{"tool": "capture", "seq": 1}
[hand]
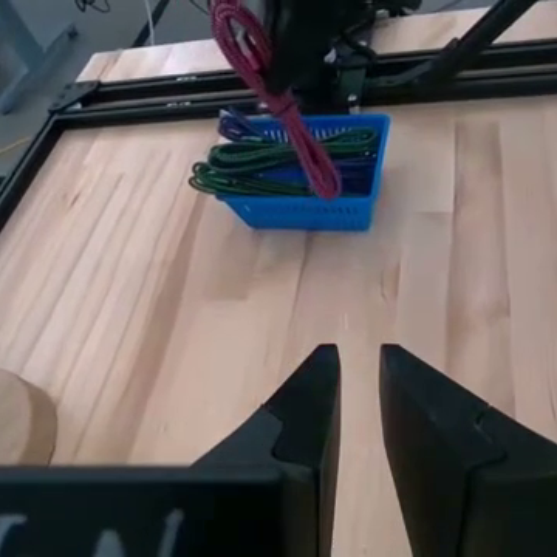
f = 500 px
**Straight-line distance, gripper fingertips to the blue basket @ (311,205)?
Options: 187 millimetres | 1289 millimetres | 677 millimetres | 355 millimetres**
355 millimetres

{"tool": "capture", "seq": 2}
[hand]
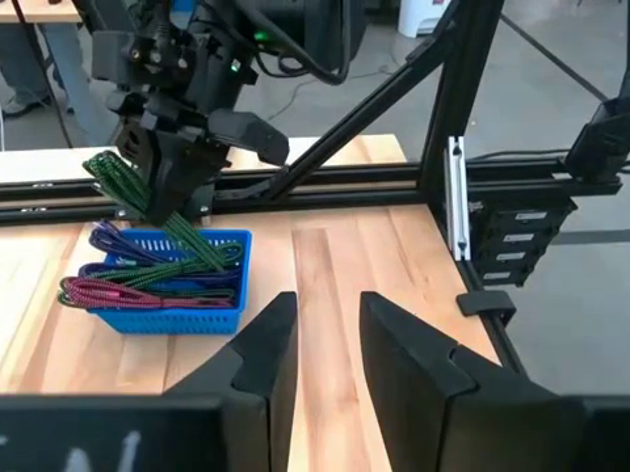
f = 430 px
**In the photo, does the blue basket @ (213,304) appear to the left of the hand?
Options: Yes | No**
Yes

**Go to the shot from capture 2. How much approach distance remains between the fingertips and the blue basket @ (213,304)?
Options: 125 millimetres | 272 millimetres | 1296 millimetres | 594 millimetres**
272 millimetres

